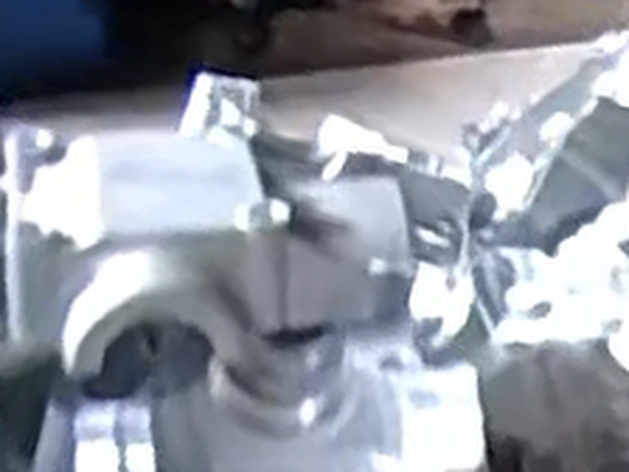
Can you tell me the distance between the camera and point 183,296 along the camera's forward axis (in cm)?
60.1

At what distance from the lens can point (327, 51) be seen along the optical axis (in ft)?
3.971

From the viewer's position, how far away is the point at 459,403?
572 mm

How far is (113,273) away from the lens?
0.607m

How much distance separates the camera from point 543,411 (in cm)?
64.7

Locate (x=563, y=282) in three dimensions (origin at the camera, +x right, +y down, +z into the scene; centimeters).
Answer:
(10.5, 2.0, 74.4)

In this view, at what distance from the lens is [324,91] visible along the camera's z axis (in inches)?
42.57

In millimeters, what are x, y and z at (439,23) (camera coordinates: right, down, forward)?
(85, -145, 1200)

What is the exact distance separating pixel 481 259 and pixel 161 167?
17.2 cm

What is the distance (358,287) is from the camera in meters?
0.625

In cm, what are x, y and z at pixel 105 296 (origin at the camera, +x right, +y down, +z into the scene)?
(-7.1, 2.1, 61.0)

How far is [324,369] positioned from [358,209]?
6.0 centimetres

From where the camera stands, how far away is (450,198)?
79.0 cm

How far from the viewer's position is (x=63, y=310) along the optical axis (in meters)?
0.614
